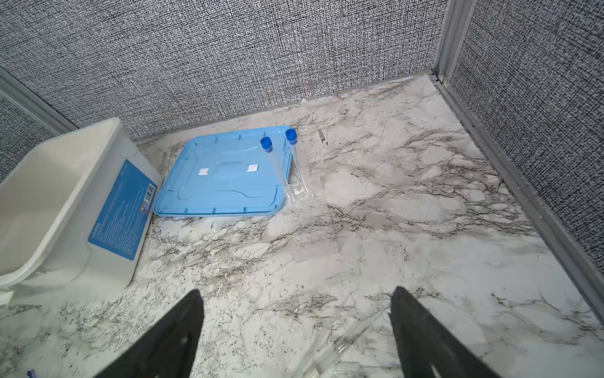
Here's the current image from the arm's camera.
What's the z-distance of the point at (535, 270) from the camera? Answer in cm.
28.0 cm
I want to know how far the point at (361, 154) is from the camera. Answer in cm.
45.8 cm
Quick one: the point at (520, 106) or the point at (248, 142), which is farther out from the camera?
the point at (248, 142)
